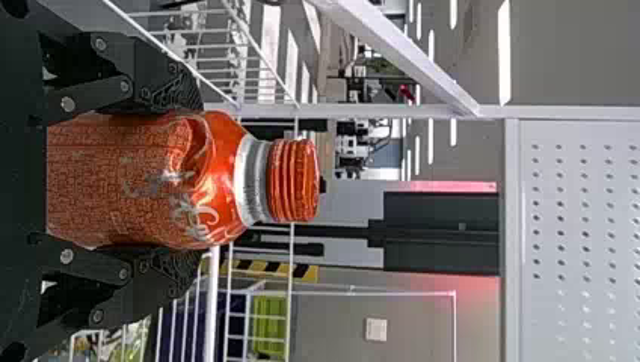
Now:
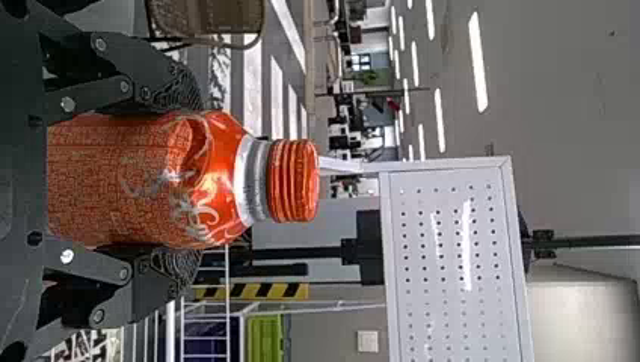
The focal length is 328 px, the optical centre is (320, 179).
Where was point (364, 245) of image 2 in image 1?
[393, 228]
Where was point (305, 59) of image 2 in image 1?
[320, 39]
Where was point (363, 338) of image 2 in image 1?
[371, 326]
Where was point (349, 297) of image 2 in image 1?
[362, 283]
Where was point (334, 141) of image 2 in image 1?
[341, 126]
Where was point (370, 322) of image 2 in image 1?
[382, 309]
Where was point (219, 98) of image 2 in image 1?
[236, 66]
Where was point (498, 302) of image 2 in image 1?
out of view
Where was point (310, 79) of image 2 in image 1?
[323, 59]
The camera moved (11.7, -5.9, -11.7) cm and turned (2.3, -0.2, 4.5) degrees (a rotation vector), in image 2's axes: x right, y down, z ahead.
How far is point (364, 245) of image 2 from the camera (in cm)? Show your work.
Match in image 1: (393, 228)
Lens distortion: small
Without the rotation = (393, 228) rotated by (-2.3, 0.2, -4.5) degrees = (399, 236)
Disparity in x = 399 - 364 = 35 px
Pixels from centre = 399 - 320 = 79 px
Depth = (focal length * move right - pixels from centre * move ahead) / disparity = (328 * 11.7 - 79 * (-11.7)) / 35 = (3837.6 - (-924.3)) / 35 = 4761.9 / 35 = 136.1 cm
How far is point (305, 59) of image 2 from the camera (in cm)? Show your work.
Match in image 1: (320, 39)
Lens distortion: small
Without the rotation = (320, 39) rotated by (-2.3, 0.2, -4.5) degrees = (311, 55)
Disparity in x = 311 - 305 = 6 px, too small to triangulate
Depth ≈ 660.7 cm
